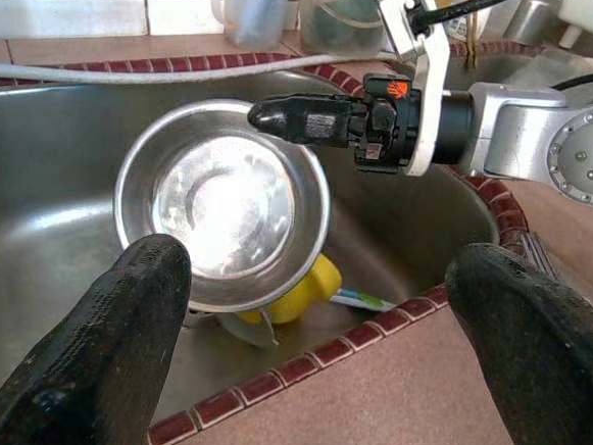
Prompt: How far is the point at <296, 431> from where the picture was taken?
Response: about 16.6 cm

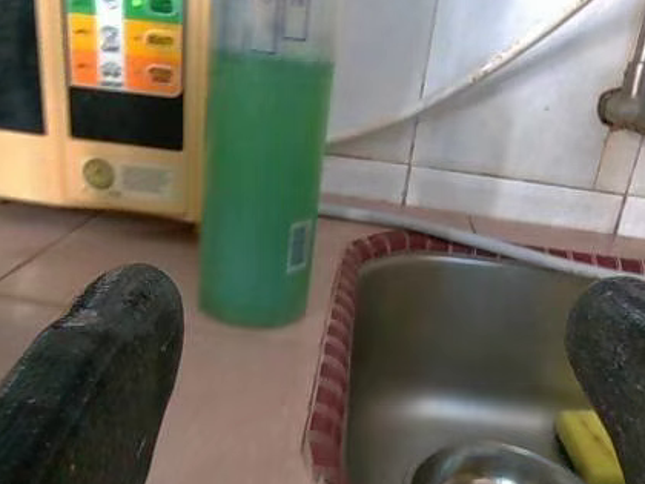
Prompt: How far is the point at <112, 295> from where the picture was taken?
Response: about 8.7 cm

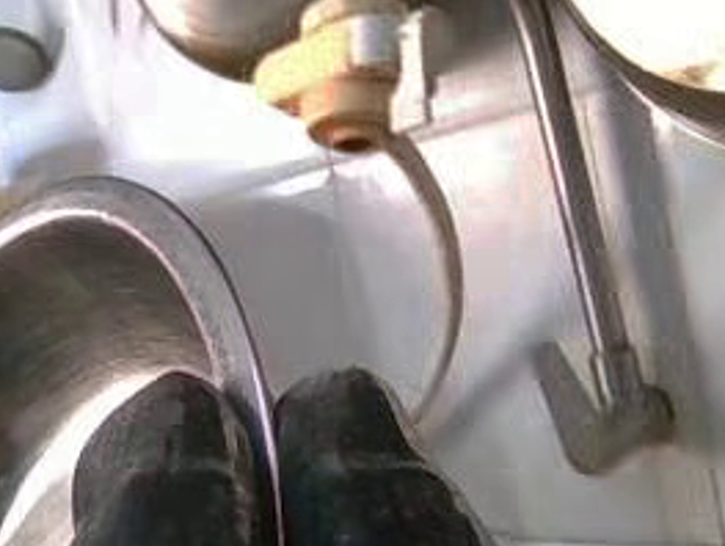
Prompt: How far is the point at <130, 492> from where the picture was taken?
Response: about 7.2 cm

